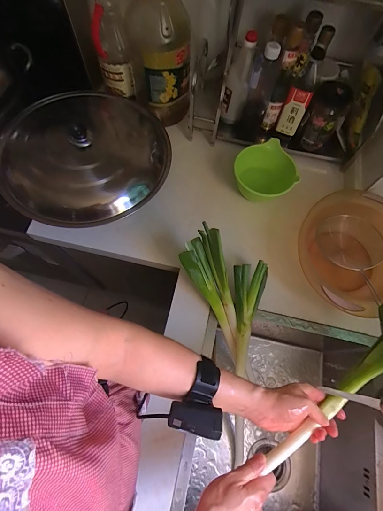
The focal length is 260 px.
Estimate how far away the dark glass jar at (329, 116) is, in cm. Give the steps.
Endpoints: (340, 81), (305, 151)
Real size ≈ 20.1 cm
Size in the image = √((340 − 305)² + (151 − 81)²) = 78 px
Depth = focal length × real size / size in the image = 260 × 20.1 / 78 = 67.0 cm
